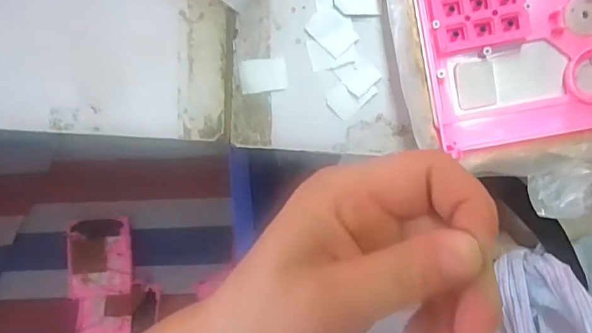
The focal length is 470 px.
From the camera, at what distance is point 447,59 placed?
25.5cm

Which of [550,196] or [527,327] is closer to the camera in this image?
[527,327]

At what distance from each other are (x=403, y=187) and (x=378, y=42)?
0.161m

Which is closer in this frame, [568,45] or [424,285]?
[424,285]

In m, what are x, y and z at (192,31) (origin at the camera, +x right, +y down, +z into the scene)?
(-0.061, -0.083, 0.311)

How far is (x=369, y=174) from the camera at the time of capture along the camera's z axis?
16.2 cm

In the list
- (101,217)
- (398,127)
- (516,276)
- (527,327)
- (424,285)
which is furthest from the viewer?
(101,217)

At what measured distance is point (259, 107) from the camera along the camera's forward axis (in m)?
0.317

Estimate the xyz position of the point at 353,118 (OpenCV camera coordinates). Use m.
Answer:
(0.039, -0.031, 0.303)

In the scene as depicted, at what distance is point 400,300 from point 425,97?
0.141 metres

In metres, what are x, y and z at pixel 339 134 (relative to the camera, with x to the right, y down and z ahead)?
(0.030, -0.020, 0.306)

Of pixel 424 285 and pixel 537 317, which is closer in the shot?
pixel 424 285

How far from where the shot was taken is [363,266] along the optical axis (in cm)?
15.2

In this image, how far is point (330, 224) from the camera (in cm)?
16.6

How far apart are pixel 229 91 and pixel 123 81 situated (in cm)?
7.0

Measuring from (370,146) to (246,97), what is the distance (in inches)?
3.42

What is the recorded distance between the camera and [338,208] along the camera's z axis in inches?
6.53

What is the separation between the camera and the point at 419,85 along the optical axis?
0.257m

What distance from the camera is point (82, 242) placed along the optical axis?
1.085 meters

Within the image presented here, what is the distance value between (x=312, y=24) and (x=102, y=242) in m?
0.908

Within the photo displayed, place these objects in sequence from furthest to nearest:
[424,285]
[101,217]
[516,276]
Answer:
[101,217] → [516,276] → [424,285]

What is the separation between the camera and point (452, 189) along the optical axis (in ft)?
0.505
